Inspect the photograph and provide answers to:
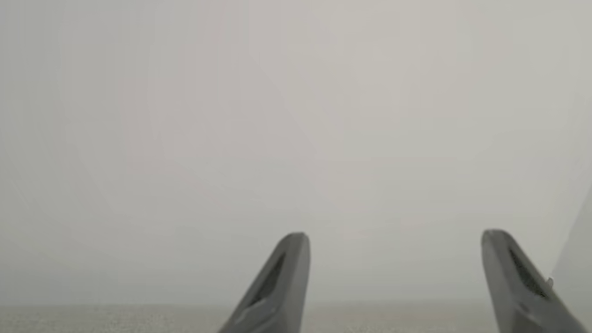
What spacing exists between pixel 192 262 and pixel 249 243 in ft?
0.184

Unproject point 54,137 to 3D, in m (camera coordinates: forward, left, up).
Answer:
(0.387, 0.186, 0.022)

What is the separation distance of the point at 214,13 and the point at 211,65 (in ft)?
0.138

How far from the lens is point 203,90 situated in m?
0.394

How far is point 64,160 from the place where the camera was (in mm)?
395

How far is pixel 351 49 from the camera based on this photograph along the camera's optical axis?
405 millimetres

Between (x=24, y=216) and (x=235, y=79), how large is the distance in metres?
0.205

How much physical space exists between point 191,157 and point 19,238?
0.152 meters

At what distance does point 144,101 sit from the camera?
1.275ft

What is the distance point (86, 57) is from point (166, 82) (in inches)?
2.23

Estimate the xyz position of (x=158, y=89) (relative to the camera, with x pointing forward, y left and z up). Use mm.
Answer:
(386, 109, 63)

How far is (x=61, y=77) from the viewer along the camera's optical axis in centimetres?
36.9

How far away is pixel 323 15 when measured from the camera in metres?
0.386

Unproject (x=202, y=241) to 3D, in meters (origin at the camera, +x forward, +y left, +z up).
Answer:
(0.448, 0.088, -0.073)

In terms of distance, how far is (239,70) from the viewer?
392 millimetres

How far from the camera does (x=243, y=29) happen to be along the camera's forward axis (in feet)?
1.237

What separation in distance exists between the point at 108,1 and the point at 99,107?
0.082 m

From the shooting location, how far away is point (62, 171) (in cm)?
39.8
